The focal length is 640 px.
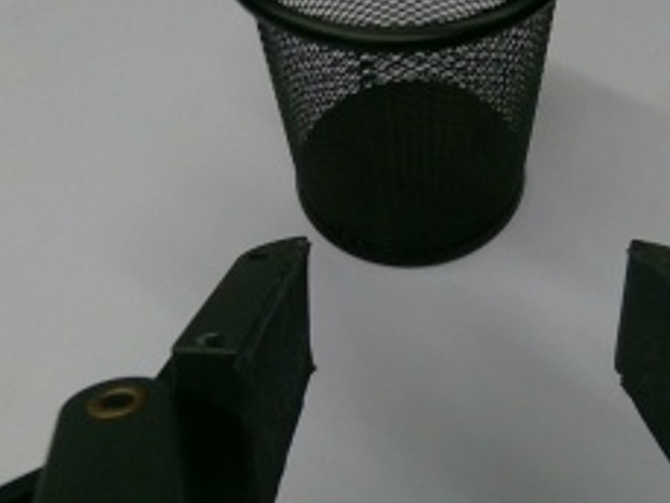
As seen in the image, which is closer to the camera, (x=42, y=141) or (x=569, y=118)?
(x=569, y=118)

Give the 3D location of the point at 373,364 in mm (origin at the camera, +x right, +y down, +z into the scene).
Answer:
(12, 35, 198)

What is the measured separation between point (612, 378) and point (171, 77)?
211mm

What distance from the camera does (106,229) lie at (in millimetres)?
238

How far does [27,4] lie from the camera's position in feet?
1.037

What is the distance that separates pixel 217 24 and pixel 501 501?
0.233 metres

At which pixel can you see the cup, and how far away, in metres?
[405,74], 0.148 metres

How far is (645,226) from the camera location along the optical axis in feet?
0.694

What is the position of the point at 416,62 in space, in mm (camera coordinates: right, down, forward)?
(19, -44, 144)

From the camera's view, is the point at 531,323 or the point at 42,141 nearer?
the point at 531,323

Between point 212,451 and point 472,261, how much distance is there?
6.02 inches

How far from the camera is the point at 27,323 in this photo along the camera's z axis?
0.221 m

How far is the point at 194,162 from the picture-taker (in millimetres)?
250

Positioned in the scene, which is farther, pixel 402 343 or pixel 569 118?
pixel 569 118

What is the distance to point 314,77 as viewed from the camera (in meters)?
0.155

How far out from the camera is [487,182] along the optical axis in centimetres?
19.1

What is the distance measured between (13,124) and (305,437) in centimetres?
18.1

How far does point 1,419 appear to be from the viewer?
20.4 cm
